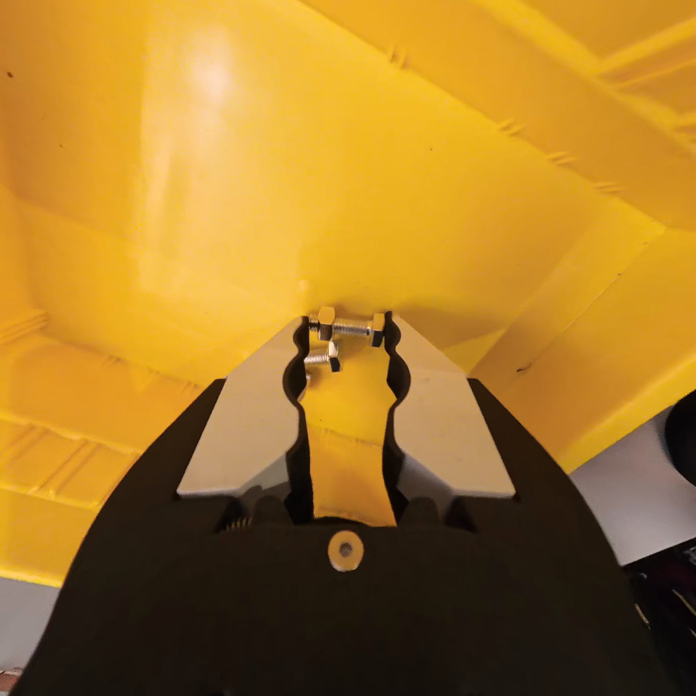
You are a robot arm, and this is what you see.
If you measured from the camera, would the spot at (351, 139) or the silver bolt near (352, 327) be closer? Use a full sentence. Between the spot at (351, 139) and the silver bolt near (352, 327), the one that comes first in depth is the spot at (351, 139).
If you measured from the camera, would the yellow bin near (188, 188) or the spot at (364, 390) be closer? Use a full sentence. Between the yellow bin near (188, 188) and the spot at (364, 390), the one that comes first in depth is the yellow bin near (188, 188).
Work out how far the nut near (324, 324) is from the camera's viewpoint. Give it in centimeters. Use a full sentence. Seen from the camera, the nut near (324, 324) lies at a depth of 13.8 centimeters.
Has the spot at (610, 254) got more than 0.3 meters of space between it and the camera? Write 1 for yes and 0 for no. 0
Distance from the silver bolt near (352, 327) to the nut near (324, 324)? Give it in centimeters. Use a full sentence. A straight line from the nut near (324, 324) to the silver bolt near (352, 327) would be 1.4 centimeters long.
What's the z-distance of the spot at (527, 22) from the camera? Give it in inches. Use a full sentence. From the lens, the spot at (527, 22) is about 2.4 inches away.
